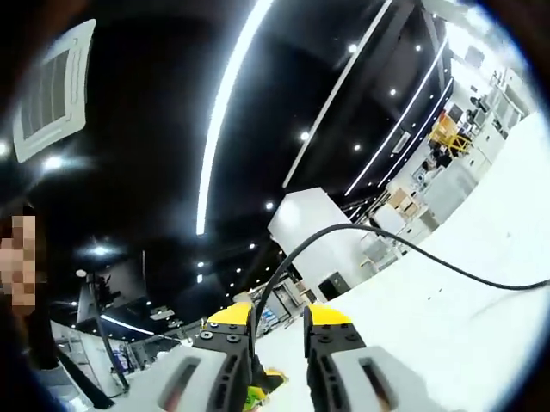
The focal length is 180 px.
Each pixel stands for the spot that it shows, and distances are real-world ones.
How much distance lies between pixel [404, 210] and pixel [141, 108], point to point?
Around 3.87 meters.

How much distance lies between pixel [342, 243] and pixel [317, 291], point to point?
Around 1.05 meters.

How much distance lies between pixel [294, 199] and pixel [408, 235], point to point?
Around 2.10 meters.

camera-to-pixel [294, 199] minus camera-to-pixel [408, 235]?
Around 1.59 meters.

